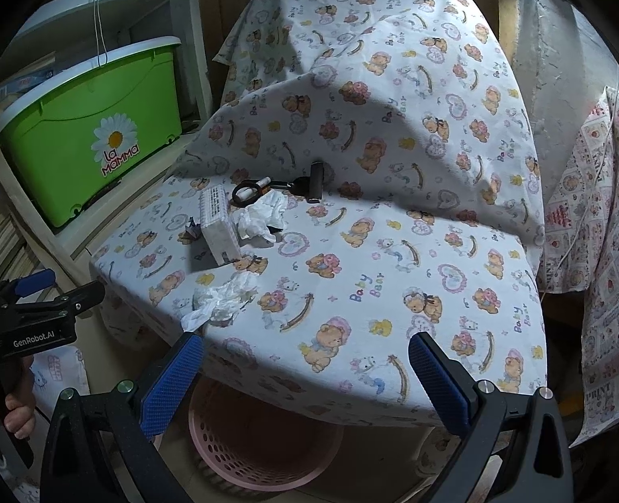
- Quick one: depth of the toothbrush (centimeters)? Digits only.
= No toothbrush visible
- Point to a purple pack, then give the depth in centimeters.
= Not visible
- Depth estimate for the surface at (x=391, y=245), please. [centimeters] Digits only.
= 24.9
- Give the pixel coordinates of the bear-print cloth table.
= (x=388, y=273)
- Find a pink perforated basket. Give the pixel, then the depth in centimeters.
= (x=263, y=442), 41.8 cm
